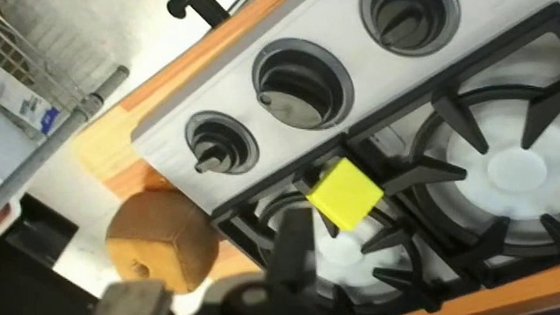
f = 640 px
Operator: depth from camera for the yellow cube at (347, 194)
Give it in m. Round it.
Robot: It's about 0.35 m away.
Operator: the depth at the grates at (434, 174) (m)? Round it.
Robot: Roughly 0.33 m.
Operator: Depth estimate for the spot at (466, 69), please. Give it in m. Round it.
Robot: 0.30 m, roughly.
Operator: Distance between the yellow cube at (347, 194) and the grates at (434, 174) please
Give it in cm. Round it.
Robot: Roughly 5 cm in a straight line.
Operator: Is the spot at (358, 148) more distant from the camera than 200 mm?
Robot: Yes.
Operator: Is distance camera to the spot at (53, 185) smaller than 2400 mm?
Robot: Yes.
